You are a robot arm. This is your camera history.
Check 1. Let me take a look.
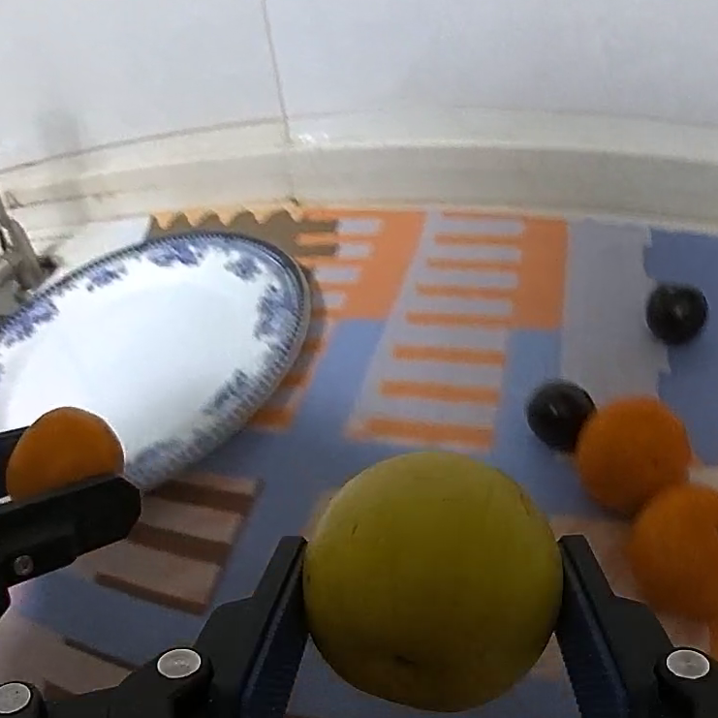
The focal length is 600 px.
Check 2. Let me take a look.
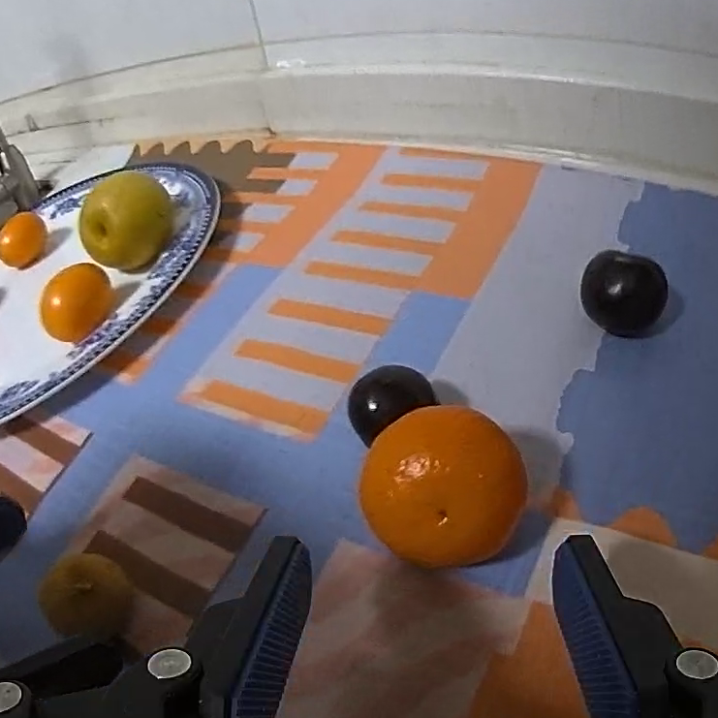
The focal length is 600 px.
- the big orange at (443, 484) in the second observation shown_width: 1.6 inches
